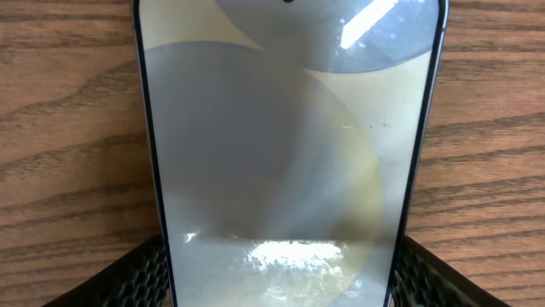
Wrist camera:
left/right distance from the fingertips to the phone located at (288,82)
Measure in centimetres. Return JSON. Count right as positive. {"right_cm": 0.4}
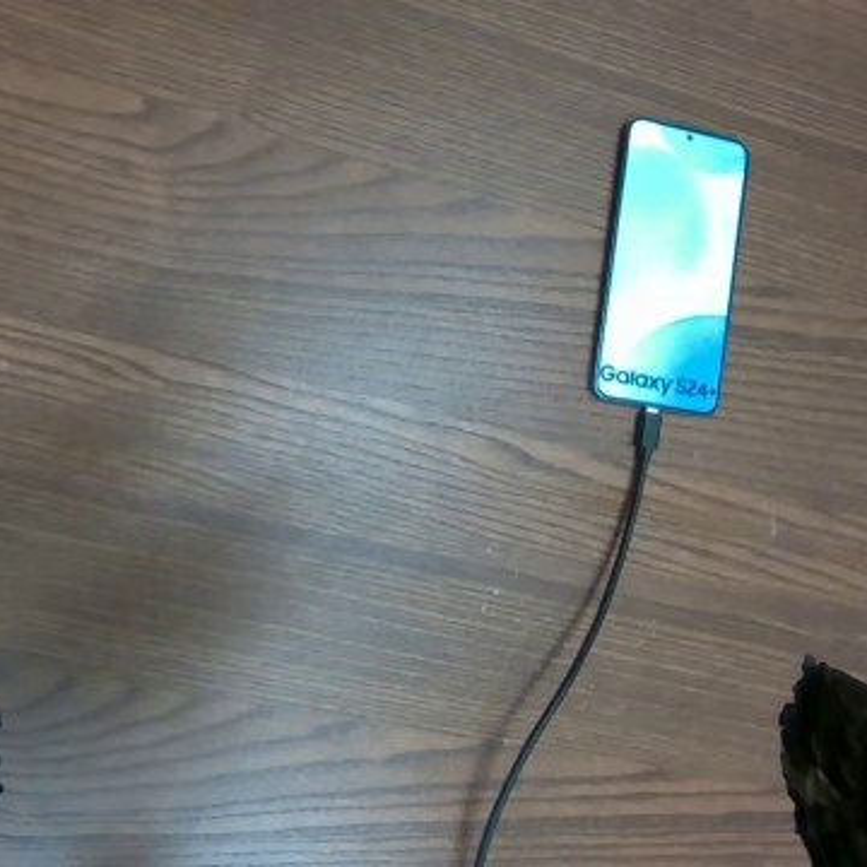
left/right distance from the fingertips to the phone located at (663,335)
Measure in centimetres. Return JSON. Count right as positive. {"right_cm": 16.2}
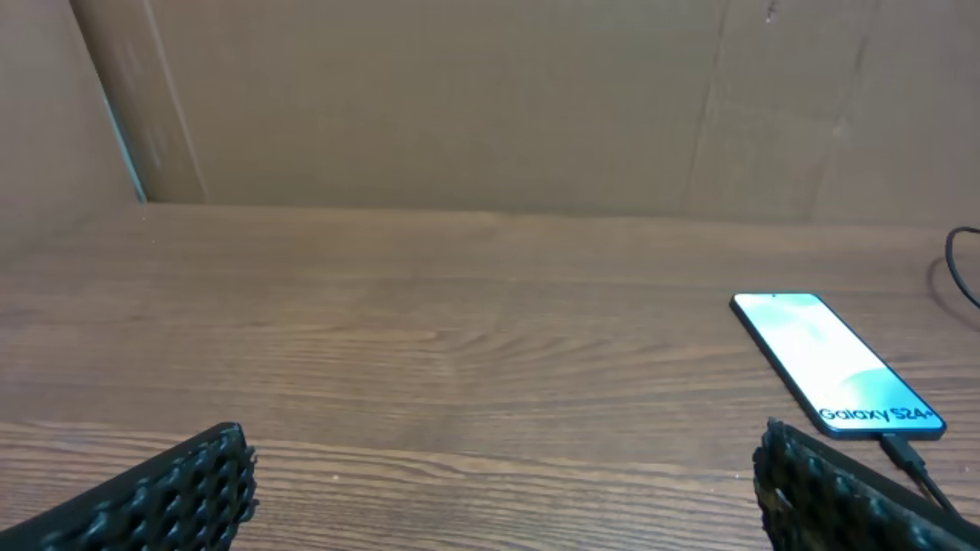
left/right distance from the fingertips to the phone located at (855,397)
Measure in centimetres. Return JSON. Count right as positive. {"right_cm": 24.1}
